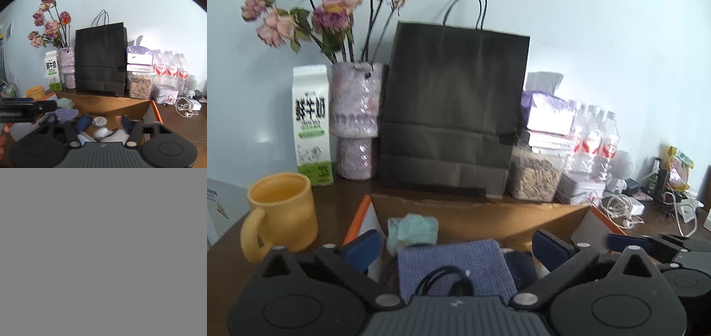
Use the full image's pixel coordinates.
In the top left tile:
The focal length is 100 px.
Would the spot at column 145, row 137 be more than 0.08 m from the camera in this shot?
yes
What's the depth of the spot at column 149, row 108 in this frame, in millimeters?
243 mm
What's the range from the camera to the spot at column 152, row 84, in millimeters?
364 mm
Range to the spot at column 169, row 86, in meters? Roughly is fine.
0.36 m
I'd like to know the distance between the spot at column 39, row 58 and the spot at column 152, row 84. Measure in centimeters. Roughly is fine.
92 cm
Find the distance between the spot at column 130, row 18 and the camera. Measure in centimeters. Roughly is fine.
37 cm
